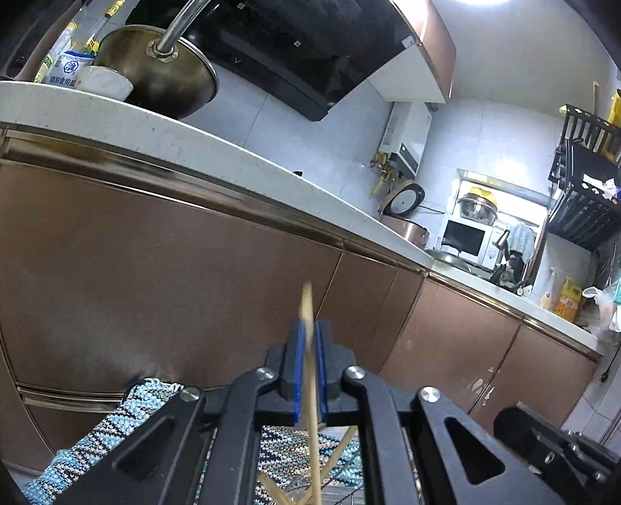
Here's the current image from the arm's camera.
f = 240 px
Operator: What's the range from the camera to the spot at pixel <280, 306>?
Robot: ~398 millimeters
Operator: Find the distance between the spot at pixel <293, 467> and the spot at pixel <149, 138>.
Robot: ~405 millimeters
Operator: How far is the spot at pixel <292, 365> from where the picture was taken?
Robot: ~80 millimeters
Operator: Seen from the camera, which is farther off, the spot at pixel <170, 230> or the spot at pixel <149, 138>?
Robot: the spot at pixel <170, 230>
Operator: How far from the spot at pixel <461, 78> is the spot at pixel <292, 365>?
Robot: ~2017 millimeters
